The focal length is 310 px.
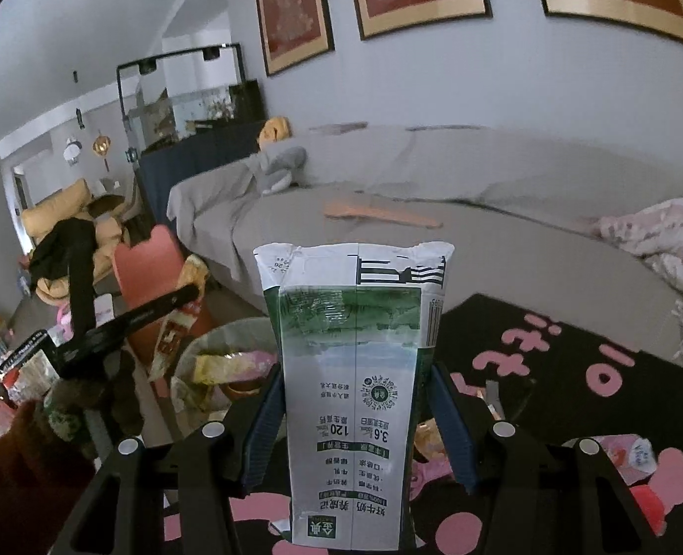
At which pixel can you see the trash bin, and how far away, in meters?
[229, 338], 0.492 meters

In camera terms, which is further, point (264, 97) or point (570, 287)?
point (264, 97)

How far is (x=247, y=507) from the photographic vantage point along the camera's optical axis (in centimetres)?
23.2

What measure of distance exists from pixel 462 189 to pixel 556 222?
36.3 centimetres

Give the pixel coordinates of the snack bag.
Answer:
[169, 338]

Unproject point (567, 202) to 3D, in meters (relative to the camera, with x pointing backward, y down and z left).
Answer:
(-0.738, -0.245, -0.693)

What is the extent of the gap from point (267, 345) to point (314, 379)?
405 mm

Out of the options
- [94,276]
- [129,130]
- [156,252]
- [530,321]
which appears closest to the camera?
[530,321]

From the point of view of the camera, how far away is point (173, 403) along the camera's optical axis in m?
0.355

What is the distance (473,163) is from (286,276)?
3.441ft

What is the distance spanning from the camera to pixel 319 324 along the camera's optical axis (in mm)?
112

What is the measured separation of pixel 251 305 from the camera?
1.462 meters

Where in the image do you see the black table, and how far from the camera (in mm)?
(605, 407), 228 mm

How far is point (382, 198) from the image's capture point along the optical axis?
120.7 cm

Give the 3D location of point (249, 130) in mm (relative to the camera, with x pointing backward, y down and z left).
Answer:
(-1952, -1055, 670)

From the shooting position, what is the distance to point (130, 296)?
107.5 centimetres

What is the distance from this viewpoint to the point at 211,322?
110.9cm

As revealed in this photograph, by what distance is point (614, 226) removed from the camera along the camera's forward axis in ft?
1.951

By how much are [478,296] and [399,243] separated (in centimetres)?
34.5

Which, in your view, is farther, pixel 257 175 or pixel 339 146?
pixel 257 175
